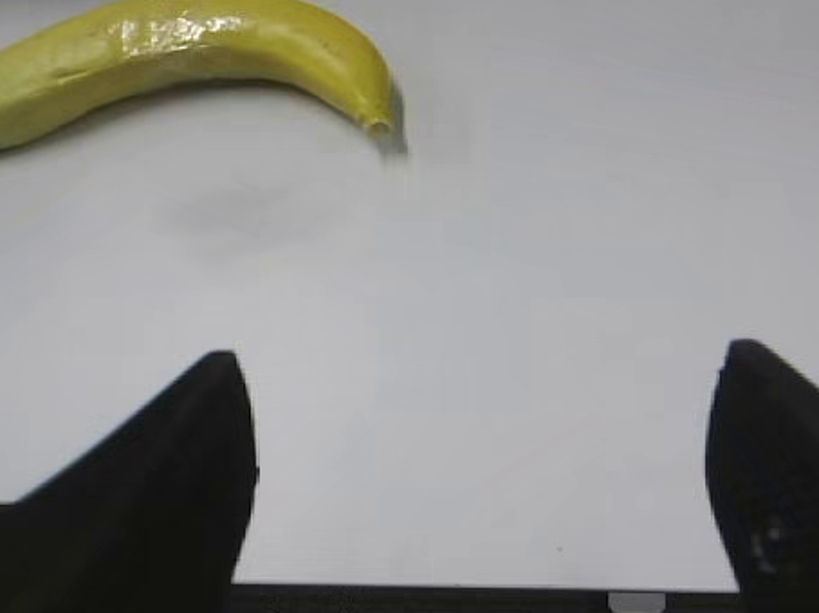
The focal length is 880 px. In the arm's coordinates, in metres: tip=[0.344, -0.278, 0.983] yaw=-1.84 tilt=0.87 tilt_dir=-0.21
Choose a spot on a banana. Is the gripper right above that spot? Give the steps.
Banana: at (166, 56)
Where the gripper would land: (515, 558)
Gap right in the picture ≈ -0.135 m
Gap up in the picture ≈ 0.188 m
Picture right, in the arm's axes = (cos(yaw), sin(yaw)) = (cos(-1.84), sin(-1.84)) = (-0.266, -0.964)
Picture up, in the arm's axes = (-sin(yaw), cos(yaw)) = (0.964, -0.266)
Move = gap right * picture right + gap up * picture up = -0.135 * (-0.266, -0.964) + 0.188 * (0.964, -0.266) = (0.217, 0.080) m
New position = tip + move = (0.344, -0.278) + (0.217, 0.080) = (0.561, -0.198) m
Length of the move = sqrt(0.217^2 + 0.080^2) = 0.231 m
Lined up (within 0.02 m)? 0.231 >= 0.02, so no
